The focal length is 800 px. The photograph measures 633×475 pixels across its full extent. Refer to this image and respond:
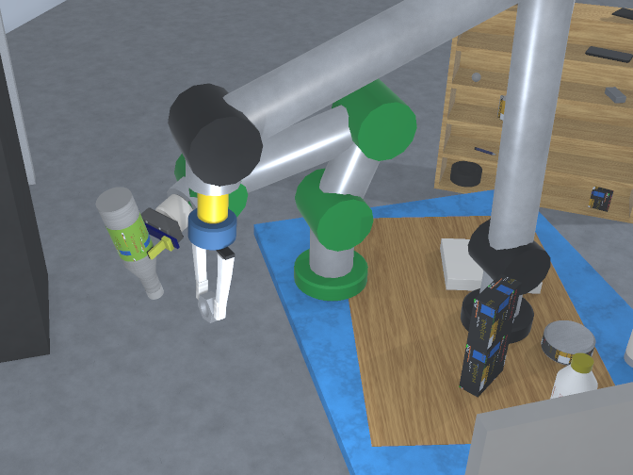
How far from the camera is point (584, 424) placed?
711 mm

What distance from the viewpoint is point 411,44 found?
39.93 inches

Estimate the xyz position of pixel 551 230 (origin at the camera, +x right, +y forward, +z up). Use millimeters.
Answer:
(496, 1702, 15)

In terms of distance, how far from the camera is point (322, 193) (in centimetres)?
140.9

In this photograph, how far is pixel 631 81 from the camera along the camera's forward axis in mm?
2741

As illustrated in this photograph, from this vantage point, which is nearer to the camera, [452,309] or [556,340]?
[556,340]

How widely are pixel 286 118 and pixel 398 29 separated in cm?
18.0

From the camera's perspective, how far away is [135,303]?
2430 millimetres

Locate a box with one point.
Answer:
[489,334]

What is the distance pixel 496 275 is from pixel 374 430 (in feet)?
1.07

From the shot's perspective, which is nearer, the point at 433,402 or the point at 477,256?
the point at 433,402

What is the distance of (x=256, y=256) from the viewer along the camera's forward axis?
104.13 inches

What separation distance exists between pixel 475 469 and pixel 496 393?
0.61 meters

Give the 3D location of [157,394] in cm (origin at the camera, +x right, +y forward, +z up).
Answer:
(-42.7, 212.2, -42.2)

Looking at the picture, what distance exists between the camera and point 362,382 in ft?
4.33

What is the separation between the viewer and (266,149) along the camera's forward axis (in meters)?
1.38

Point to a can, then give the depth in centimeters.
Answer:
(566, 341), 136.2 centimeters

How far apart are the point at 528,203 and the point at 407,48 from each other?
38.0 cm
